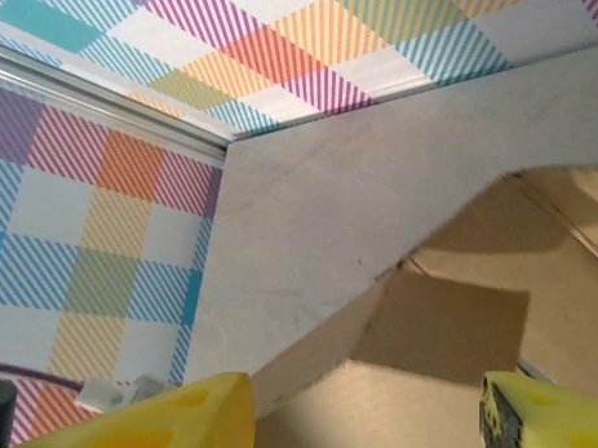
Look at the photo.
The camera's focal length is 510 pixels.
approach-axis distance from fingertips to the box seen at (557, 273): 0.080 metres
side offset from the fingertips to the box seen at (557, 273): Right 0.067 metres
